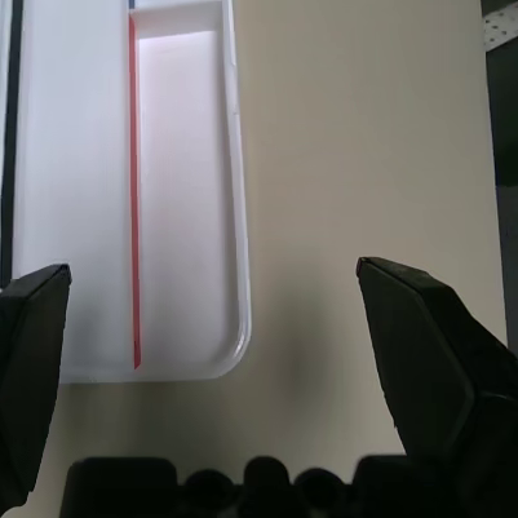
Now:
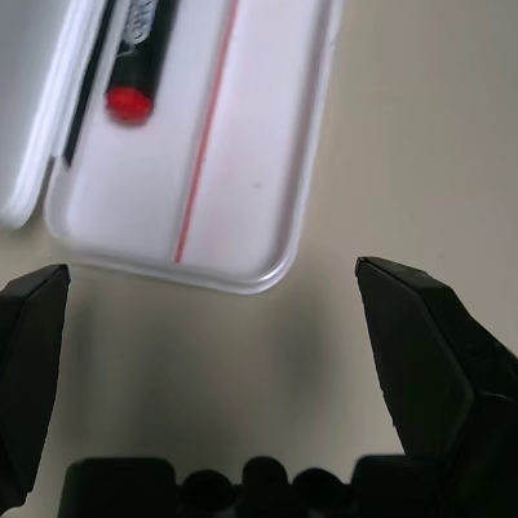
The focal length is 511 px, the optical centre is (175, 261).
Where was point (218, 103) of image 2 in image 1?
[140, 192]
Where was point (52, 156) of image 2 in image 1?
out of view
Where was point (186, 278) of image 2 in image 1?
[150, 377]
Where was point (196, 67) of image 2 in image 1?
[110, 159]
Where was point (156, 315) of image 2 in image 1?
[130, 423]
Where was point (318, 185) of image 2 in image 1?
[258, 251]
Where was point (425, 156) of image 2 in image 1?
[354, 198]
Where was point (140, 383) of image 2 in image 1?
hidden
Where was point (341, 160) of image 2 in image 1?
[274, 220]
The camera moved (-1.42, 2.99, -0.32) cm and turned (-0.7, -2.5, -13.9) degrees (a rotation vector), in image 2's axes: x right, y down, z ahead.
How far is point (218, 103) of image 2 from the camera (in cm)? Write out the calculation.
In image 1: (140, 192)
Lens distortion: small
With the camera's turn undone = (140, 192) rotated by (0.7, 2.5, 13.9) degrees = (180, 182)
Parallax in y = 182 - 103 = 79 px
Pixels from centre = 182 - 261 = -79 px
Depth = (focal length · move down - pixels from centre · move ahead) / parallax = (511 · 2.99 - (-79) · (-0.32)) / 79 = (1527.89 - 25.28) / 79 = 1502.61 / 79 = 19.0 cm
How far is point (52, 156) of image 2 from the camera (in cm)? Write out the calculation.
In image 1: out of view, so can't triangulate
Depth ≈ 18.0 cm
